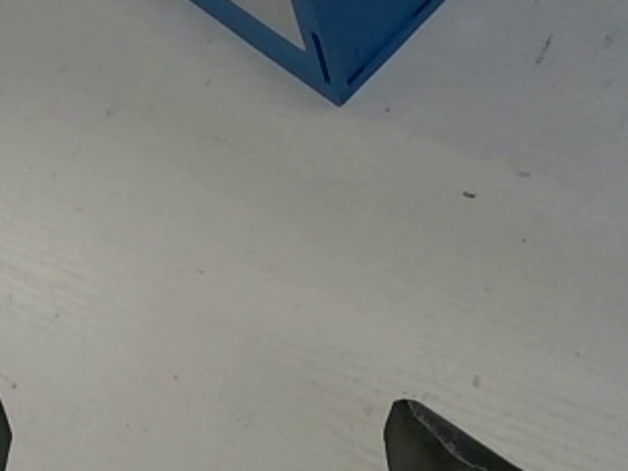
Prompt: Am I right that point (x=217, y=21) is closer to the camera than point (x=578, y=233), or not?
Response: Nope.

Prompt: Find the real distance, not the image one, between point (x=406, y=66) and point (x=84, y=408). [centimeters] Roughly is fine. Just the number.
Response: 20

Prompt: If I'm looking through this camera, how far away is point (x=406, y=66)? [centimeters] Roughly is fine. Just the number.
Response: 35

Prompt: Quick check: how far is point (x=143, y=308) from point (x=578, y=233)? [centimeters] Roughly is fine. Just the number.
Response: 17

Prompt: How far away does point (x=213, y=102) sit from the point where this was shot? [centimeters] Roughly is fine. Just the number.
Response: 36

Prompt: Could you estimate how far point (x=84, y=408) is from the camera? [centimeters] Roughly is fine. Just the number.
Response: 31

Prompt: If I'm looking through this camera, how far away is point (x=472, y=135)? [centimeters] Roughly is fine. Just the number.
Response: 33

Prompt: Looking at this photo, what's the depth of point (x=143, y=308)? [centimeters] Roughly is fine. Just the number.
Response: 33

